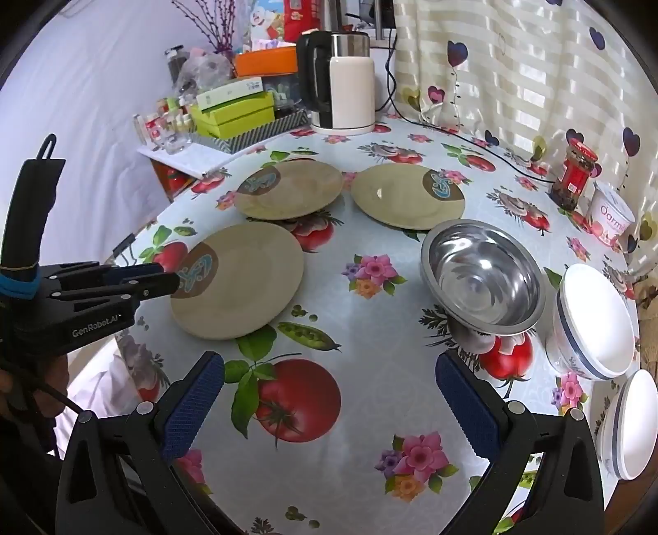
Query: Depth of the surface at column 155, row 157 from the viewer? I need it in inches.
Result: 23.3 in
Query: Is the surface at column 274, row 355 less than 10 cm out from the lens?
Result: no
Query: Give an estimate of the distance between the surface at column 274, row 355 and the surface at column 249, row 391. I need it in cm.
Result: 3.8 cm
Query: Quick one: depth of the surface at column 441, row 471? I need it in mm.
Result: 131 mm
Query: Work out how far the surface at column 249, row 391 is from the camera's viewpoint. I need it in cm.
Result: 18.2 cm
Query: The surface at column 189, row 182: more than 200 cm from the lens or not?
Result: no
